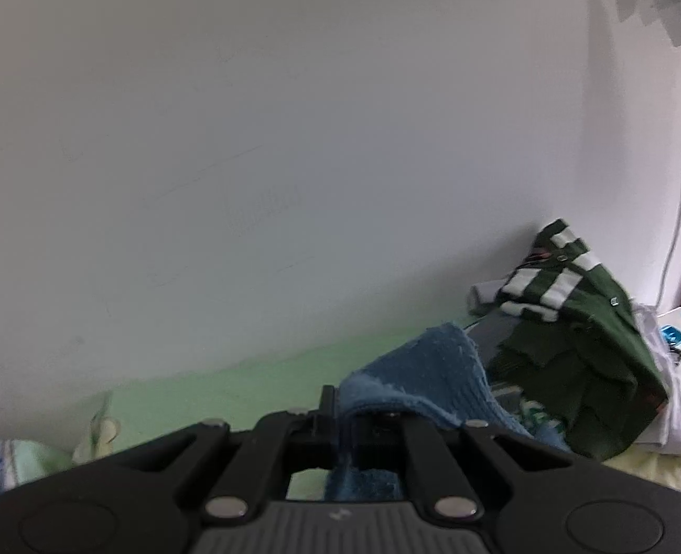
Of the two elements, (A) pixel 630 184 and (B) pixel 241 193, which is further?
(A) pixel 630 184

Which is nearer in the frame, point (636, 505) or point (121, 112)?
point (636, 505)

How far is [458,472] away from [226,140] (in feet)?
1.297

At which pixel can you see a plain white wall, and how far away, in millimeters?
[279, 160], 415 millimeters

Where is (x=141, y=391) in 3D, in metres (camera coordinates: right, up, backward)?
(-0.252, -0.140, -0.431)

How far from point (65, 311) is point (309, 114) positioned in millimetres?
367

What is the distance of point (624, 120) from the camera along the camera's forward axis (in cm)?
58.1

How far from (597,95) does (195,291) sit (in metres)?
0.728

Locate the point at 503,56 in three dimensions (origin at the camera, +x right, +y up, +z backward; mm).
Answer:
(225, 313, -451)

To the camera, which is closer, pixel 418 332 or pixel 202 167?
pixel 202 167

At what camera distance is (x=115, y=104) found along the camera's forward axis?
32.3cm

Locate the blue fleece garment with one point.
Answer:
(431, 370)

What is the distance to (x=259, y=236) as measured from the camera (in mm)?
442

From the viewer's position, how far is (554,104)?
0.511 meters

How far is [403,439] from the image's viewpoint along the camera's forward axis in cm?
8.8

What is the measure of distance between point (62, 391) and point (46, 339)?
82 millimetres

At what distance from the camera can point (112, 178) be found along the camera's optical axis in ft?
1.157

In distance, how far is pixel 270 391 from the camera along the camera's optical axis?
45.2cm

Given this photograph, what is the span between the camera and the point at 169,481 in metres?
0.062
